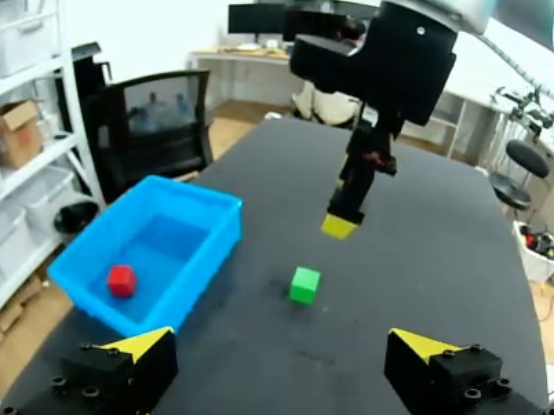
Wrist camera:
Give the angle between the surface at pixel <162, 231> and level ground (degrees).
about 2 degrees
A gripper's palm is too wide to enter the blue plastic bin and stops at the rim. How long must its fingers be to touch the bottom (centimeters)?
about 6.8 cm
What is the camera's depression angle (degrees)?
about 37 degrees
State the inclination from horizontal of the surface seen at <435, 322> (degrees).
about 0 degrees
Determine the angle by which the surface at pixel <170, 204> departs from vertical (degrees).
about 0 degrees
